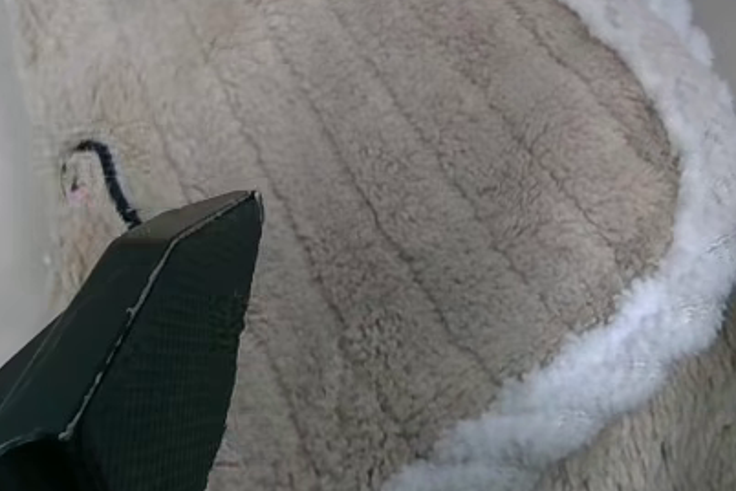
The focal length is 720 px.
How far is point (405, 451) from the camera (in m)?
0.085
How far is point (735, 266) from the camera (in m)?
0.088
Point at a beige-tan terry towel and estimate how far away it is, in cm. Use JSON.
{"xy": [409, 130], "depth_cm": 10.3}
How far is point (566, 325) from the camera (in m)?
0.088
